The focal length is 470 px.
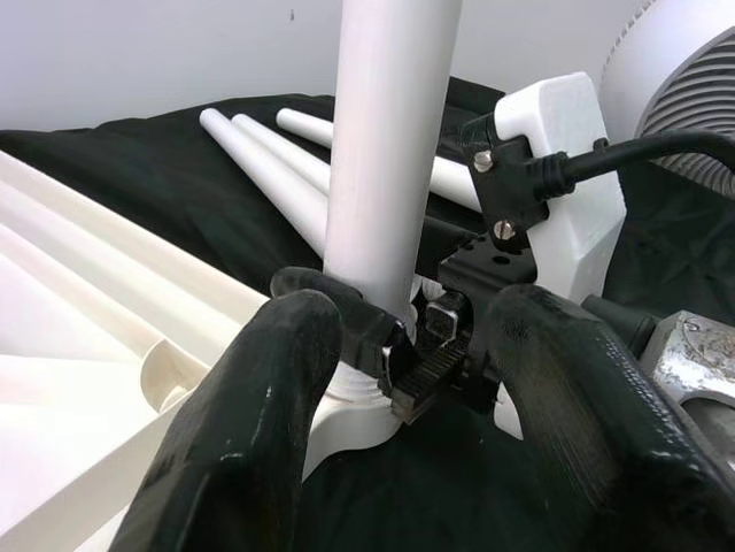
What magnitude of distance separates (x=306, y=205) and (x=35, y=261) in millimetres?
168

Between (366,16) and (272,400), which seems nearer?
(272,400)

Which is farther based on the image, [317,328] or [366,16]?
[366,16]

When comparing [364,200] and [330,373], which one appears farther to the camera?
[364,200]

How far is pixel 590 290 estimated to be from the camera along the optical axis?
6.34 inches

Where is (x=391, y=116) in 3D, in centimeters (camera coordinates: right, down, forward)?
(0.5, -5.1, 14.9)

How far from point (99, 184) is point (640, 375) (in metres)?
0.424

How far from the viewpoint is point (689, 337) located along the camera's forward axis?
12.1 cm

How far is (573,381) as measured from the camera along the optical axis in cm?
6.7

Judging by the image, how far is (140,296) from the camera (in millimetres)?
240

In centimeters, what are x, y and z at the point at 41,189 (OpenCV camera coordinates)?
(-22.1, -5.8, 30.7)

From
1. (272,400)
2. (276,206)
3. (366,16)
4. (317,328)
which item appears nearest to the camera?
(272,400)

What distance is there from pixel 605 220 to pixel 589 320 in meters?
0.094

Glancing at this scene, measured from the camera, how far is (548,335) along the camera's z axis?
0.250 feet

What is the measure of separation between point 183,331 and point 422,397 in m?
0.123

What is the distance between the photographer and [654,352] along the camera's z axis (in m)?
0.126

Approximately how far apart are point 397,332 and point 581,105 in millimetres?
94

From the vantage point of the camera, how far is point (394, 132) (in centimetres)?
15.1

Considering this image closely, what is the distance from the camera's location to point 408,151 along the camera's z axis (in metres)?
0.154

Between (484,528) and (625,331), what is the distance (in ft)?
0.317

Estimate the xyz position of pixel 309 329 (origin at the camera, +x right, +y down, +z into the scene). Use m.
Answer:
(-0.011, 0.009, 0.081)

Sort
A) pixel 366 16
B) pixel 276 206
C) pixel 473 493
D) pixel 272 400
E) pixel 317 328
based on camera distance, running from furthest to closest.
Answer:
pixel 276 206 > pixel 473 493 > pixel 366 16 > pixel 317 328 > pixel 272 400

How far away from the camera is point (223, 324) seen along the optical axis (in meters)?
0.225
